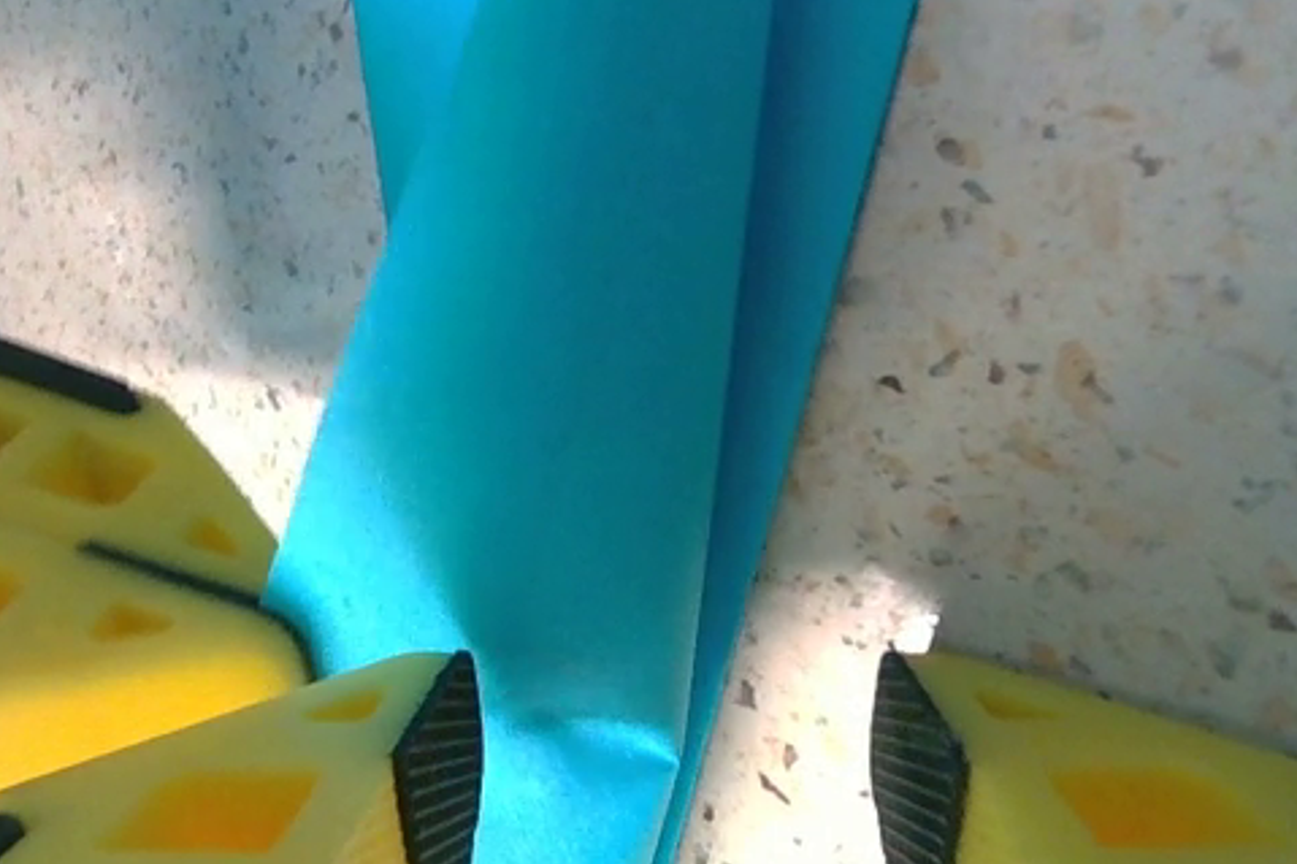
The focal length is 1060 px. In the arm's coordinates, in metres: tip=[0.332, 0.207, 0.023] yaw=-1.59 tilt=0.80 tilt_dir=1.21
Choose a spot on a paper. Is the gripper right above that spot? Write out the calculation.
Paper: at (605, 247)
Spot straight below the gripper: (788, 639)
Offset right in the picture ≈ -0.007 m
Offset up in the picture ≈ 0.040 m
Picture right, in the arm's axes = (cos(yaw), sin(yaw)) = (cos(-1.59), sin(-1.59)) = (-0.019, -1.000)
Picture up, in the arm's axes = (-sin(yaw), cos(yaw)) = (1.000, -0.019)
Move = offset right × picture right + offset up × picture up = -0.007 × (-0.019, -1.000) + 0.040 × (1.000, -0.019) = (0.040, 0.006) m
New position = tip + move = (0.332, 0.207) + (0.040, 0.006) = (0.372, 0.213) m
Length of the move = √(0.040² + 0.006²) = 0.040 m
Lined up (within 0.02 m)? 0.040 ≥ 0.02, so no
